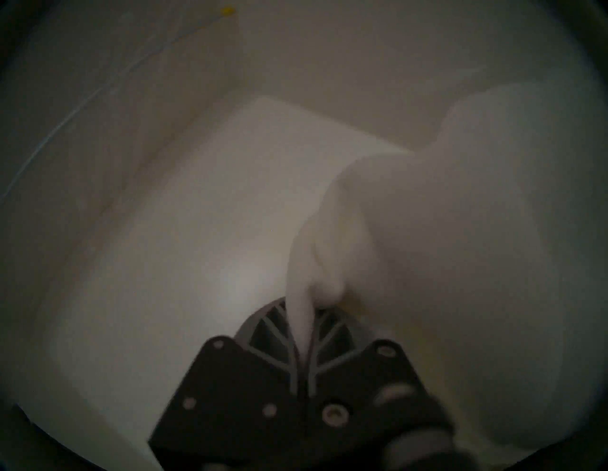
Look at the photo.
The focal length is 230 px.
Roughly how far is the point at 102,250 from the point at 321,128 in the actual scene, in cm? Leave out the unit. 69.4
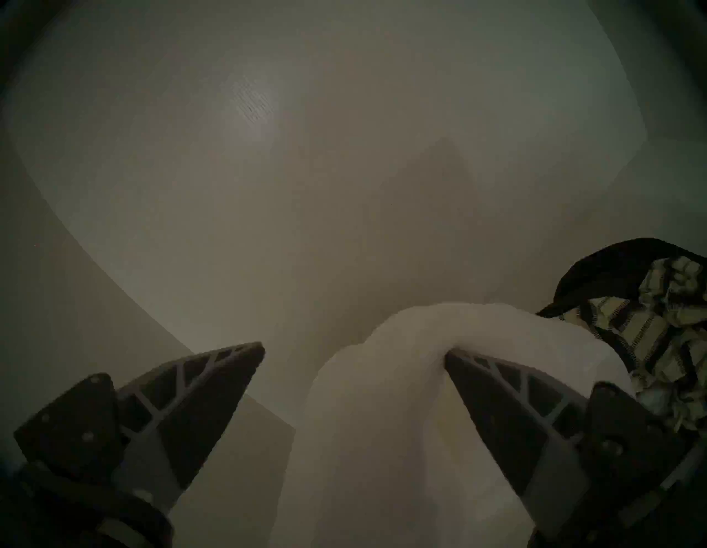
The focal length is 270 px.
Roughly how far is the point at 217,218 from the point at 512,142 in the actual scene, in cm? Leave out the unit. 43.6
